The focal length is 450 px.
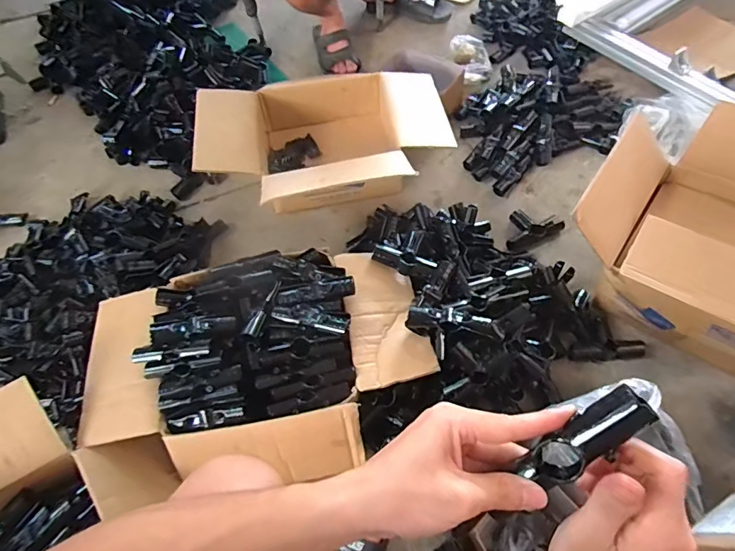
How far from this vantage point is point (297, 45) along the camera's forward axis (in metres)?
1.346

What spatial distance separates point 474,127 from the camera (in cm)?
118.0

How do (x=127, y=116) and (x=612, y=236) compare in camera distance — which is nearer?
(x=612, y=236)

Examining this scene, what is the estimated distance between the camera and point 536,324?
2.861 ft

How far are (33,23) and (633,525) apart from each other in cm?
217.8

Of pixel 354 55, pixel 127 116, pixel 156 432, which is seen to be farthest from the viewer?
pixel 354 55

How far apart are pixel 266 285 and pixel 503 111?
0.769 meters

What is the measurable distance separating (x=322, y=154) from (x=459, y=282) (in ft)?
1.950

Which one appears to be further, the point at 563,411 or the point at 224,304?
the point at 224,304

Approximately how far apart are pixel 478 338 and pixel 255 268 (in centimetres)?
40.0

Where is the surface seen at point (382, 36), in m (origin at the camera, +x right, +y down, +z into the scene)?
(0.046, -0.727, 1.383)

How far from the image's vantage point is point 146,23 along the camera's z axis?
1.378m

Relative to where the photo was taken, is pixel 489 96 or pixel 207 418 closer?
pixel 207 418

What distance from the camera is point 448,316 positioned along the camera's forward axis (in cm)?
72.7

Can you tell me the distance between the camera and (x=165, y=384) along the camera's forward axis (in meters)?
0.707

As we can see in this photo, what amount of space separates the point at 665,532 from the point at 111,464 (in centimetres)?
72.8

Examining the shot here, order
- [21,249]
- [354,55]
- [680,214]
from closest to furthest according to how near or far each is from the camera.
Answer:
[680,214]
[21,249]
[354,55]

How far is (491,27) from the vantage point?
137.1 cm

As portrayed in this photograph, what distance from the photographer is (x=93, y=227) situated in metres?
1.022

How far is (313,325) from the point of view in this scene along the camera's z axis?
724 mm

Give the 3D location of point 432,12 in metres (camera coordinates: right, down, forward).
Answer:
(0.211, -0.858, 1.482)

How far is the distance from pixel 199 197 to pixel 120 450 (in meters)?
0.624

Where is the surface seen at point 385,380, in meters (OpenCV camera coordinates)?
(0.029, 0.168, 0.725)
